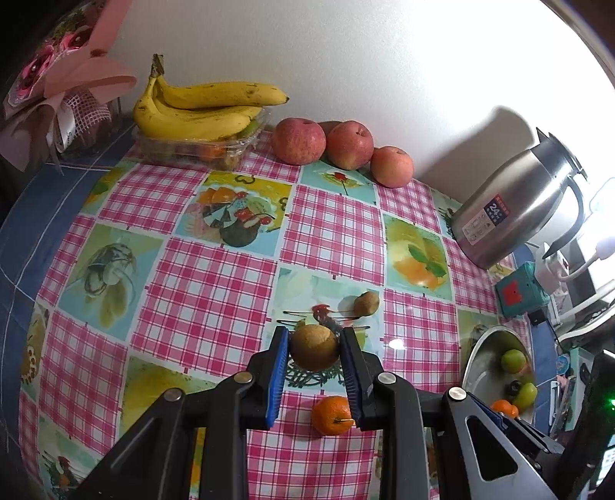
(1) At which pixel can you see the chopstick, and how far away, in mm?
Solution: Chopstick not visible.
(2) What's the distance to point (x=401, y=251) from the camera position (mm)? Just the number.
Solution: 307
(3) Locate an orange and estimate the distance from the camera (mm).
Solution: (x=331, y=415), 168 mm
